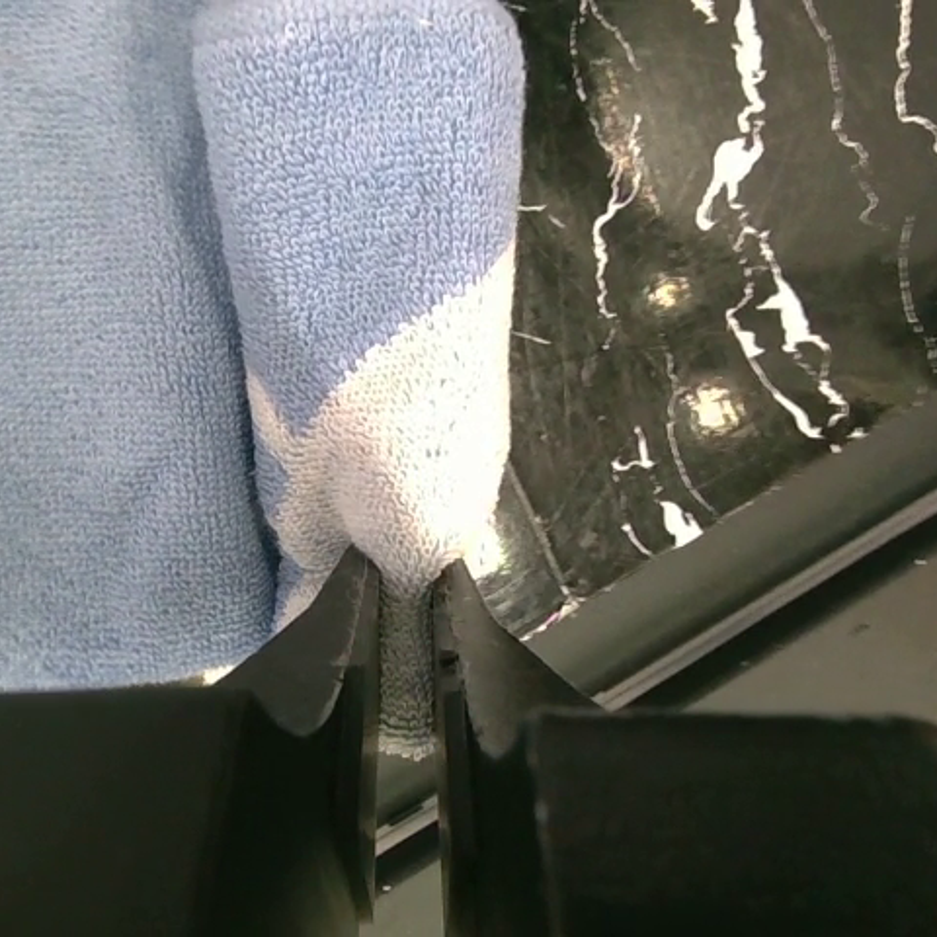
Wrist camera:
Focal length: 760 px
The Euclidean distance from the gripper fingertips to the cloth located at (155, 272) is 0.08 metres.
